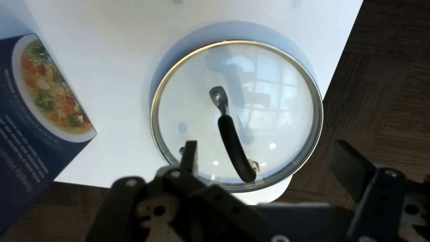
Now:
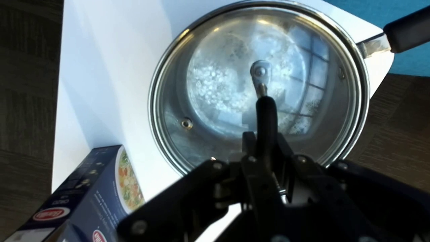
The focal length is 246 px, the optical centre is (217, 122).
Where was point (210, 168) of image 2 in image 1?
on the gripper
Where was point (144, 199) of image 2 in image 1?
[94, 128]
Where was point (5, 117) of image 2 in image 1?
out of view
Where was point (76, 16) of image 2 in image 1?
out of view
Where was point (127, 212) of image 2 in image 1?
[49, 129]
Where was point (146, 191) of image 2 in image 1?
[92, 111]
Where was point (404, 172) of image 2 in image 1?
out of view
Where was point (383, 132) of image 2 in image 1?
[417, 70]
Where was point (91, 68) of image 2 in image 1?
out of view
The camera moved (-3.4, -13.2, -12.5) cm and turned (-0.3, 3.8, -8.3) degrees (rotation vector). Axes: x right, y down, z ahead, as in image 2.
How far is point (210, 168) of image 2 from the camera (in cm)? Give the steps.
Same point in image 1: it moves with the camera, so can't triangulate
Depth ≈ 11.7 cm
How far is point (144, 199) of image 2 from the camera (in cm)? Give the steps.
Same point in image 1: (94, 128)
Lens distortion: small
Without the rotation = (94, 128) rotated by (0.3, -3.8, 8.3) degrees = (73, 107)
Shift in y = 107 − 199 = -92 px
Pixels from centre = 107 − 122 = -15 px
Depth = (focal length × move down − pixels from centre × move ahead) ÷ shift = (246 × (-13.2) − (-15) × (-12.5)) ÷ (-92) = (-3247.2 − 187.5) ÷ (-92) = -3434.7 ÷ (-92) = 37.3 cm
